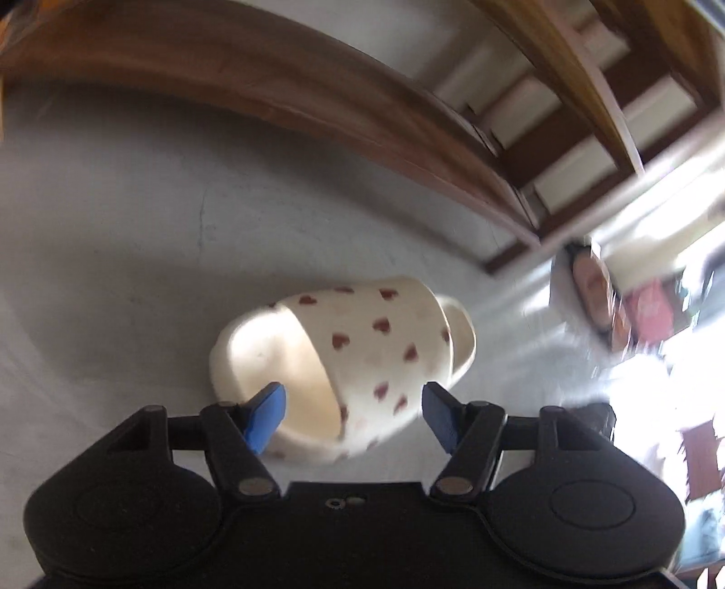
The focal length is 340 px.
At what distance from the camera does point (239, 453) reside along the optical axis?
0.070 meters

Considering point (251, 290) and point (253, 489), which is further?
point (251, 290)

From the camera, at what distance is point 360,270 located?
0.280 m

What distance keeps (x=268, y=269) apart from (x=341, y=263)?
2.66 inches

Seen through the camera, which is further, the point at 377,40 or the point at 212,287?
the point at 377,40

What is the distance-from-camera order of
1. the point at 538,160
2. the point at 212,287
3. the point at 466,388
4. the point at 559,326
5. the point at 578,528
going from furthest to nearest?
the point at 559,326 → the point at 538,160 → the point at 466,388 → the point at 212,287 → the point at 578,528

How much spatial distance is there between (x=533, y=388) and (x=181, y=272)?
0.406 m

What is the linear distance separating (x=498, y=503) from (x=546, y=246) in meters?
0.432

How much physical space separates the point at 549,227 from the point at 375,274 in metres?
0.280

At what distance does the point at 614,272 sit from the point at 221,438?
1.990m

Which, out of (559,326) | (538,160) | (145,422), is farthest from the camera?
(559,326)

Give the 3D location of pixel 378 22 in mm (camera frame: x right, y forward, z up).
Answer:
(18, 322, 376)

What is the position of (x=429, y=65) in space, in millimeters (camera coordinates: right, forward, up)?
(96, 392, 356)

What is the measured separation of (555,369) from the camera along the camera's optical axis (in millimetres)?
460

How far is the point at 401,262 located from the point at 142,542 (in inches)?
11.96

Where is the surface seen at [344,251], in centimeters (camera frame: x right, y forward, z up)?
(-1.6, 27.8, 4.8)

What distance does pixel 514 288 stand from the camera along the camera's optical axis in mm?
470

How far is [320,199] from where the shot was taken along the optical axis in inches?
11.25

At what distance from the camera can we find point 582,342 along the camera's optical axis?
617 millimetres

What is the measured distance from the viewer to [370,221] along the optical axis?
1.038ft

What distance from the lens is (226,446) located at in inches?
2.84

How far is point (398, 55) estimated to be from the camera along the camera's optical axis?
37.3 centimetres
